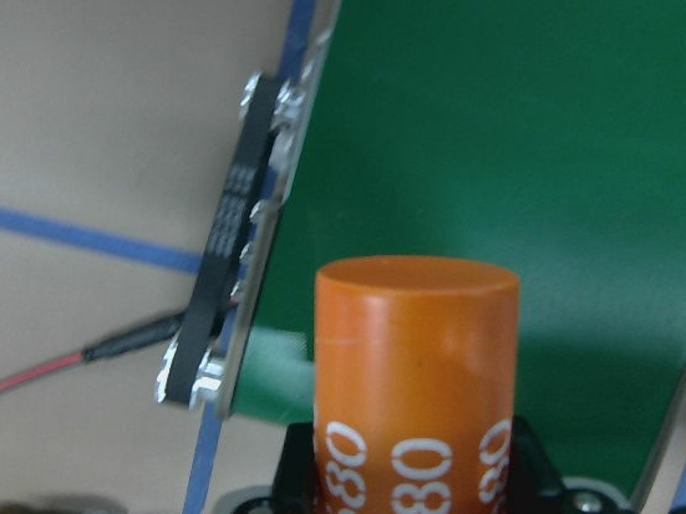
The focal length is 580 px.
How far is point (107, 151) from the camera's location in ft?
0.863

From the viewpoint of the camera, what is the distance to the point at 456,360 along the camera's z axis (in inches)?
4.46

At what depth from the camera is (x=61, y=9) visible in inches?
9.95

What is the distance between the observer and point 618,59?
182mm

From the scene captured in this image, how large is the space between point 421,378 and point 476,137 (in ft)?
0.336

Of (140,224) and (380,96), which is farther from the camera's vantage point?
(140,224)

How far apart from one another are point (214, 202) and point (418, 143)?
115mm

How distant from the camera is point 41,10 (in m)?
0.253

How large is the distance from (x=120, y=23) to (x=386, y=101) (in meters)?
0.140

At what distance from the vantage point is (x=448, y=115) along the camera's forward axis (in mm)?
187

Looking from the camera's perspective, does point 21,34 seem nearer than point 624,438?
No

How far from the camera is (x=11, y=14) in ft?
0.831

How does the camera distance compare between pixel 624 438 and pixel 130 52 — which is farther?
pixel 130 52

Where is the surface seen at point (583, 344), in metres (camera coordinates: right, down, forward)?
(0.083, 0.030, 0.198)

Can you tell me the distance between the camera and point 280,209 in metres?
0.193

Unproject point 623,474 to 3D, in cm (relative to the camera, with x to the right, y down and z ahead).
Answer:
(10.0, 7.8, 20.4)

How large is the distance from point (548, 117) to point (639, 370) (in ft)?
0.304

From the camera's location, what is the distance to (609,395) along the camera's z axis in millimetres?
200

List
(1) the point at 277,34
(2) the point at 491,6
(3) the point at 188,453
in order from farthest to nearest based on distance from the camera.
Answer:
(3) the point at 188,453
(1) the point at 277,34
(2) the point at 491,6

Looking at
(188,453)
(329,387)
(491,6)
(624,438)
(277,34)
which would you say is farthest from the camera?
(188,453)

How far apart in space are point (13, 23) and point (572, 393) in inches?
10.84

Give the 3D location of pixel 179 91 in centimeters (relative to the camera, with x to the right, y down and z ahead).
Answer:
(-7.3, -7.4, 25.8)

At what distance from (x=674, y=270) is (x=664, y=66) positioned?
67 millimetres
